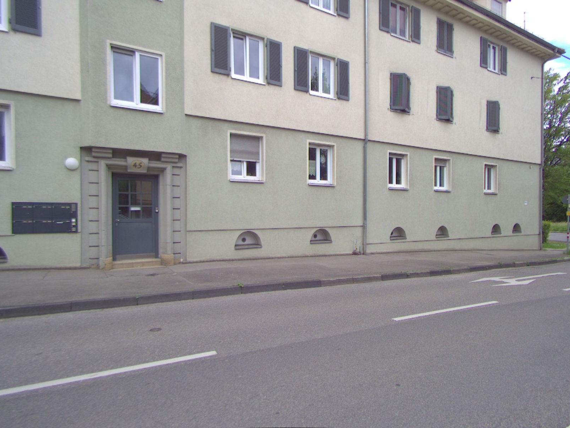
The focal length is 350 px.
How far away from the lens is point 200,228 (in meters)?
10.3

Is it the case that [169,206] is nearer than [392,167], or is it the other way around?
[169,206]

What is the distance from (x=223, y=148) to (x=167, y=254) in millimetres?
3403

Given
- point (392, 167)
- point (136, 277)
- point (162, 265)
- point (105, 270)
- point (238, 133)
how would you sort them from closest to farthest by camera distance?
point (136, 277)
point (105, 270)
point (162, 265)
point (238, 133)
point (392, 167)

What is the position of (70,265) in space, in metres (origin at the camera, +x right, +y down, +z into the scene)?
(-5.27, 1.22, 8.73)

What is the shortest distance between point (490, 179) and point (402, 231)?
7.11 meters

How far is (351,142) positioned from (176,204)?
6.78 meters

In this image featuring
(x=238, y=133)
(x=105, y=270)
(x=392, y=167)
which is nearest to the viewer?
(x=105, y=270)

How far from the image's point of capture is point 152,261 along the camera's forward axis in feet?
31.9

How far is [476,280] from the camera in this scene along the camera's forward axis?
9.12m

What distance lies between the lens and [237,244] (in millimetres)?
11147

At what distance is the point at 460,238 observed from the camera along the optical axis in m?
16.7

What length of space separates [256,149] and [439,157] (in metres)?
9.33

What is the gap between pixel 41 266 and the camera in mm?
8392

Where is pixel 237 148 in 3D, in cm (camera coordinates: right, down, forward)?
(-147, -198, 1105)

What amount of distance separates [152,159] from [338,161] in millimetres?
6459

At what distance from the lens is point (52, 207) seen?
8487mm

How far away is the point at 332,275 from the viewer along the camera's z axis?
8596 millimetres

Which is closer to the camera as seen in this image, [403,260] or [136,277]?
[136,277]

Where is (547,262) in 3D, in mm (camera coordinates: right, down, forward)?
(10318, 1828, 13555)

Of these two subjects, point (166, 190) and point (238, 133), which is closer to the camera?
point (166, 190)

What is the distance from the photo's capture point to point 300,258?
11.2 meters

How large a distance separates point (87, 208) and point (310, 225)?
6780mm
